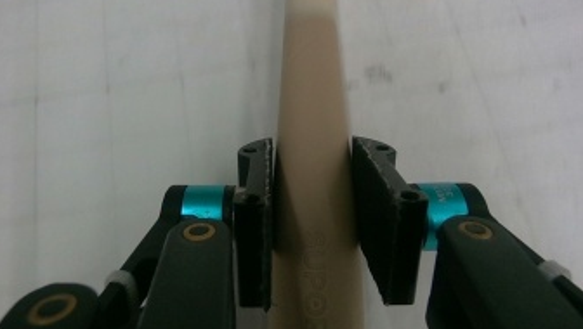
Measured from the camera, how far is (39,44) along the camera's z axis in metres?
0.124

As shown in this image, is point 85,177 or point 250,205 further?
point 85,177

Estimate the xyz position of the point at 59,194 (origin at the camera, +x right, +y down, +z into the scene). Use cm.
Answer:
(-7.0, 0.9, 11.0)

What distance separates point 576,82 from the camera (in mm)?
126

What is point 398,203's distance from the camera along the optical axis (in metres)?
0.068

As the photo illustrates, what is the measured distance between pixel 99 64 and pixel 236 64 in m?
0.046

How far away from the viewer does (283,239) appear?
0.083 metres

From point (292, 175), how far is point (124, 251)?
0.184ft

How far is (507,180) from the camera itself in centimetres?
11.6

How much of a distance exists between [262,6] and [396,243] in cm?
9.7

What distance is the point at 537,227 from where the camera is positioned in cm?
11.3

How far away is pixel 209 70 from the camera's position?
12.3 centimetres

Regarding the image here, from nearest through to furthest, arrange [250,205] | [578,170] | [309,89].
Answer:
[250,205] < [309,89] < [578,170]

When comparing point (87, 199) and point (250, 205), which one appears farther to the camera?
point (87, 199)

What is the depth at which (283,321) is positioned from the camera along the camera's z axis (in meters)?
0.079

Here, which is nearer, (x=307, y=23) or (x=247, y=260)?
(x=247, y=260)

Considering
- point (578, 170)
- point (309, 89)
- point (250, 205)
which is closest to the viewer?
point (250, 205)

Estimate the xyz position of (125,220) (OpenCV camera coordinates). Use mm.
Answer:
(-49, 17, 109)

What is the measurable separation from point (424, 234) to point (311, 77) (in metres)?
0.048

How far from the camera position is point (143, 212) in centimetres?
11.0

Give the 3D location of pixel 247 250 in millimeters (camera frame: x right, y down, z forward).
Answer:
(-8, 16, 69)

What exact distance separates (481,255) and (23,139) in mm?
128
